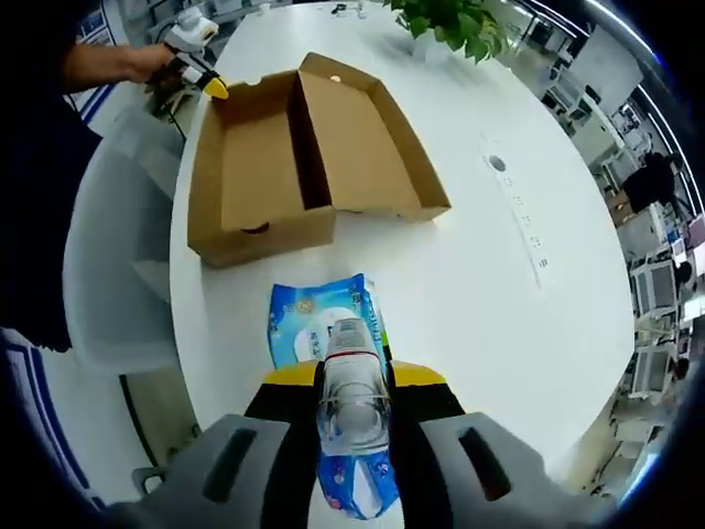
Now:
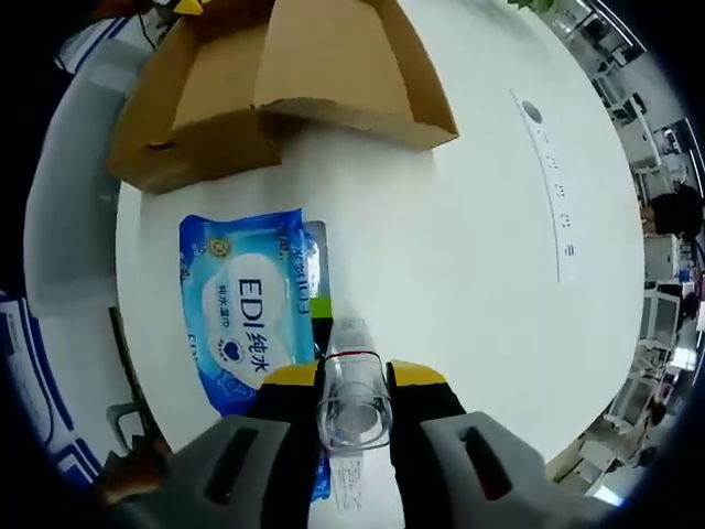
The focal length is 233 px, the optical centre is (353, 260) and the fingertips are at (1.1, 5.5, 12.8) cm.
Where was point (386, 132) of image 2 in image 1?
[403, 215]
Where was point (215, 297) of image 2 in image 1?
[307, 341]
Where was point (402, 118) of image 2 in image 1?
[414, 206]
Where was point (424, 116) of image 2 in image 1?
[428, 200]
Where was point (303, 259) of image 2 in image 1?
[372, 306]
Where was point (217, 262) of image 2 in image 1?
[306, 317]
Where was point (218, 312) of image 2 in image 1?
[311, 352]
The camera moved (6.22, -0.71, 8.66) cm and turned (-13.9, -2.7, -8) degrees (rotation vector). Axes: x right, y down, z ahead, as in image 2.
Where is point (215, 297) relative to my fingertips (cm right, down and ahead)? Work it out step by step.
In image 1: (307, 341)
Lens distortion: too large to triangulate
Depth by eye ≈ 15.4 cm
Right of the camera ≈ -10.6 cm
Down from the camera ≈ 2.8 cm
From the fingertips = (right, down, depth) - fingertips = (-10.6, 2.8, 15.4) - (1.1, 5.5, 12.8) = (-11.7, -2.7, 2.6) cm
If I closed now, would that point be between the fingertips? no
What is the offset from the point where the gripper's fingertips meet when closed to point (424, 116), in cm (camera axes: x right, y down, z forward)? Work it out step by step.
In image 1: (428, 200)
Lens distortion: too large to triangulate
Depth by eye ≈ 18.4 cm
Right of the camera ≈ 6.8 cm
Down from the camera ≈ -13.8 cm
From the fingertips = (right, down, depth) - fingertips = (6.8, -13.8, 18.4) - (1.1, 5.5, 12.8) = (5.7, -19.3, 5.6) cm
If I closed now, would that point be between the fingertips? no
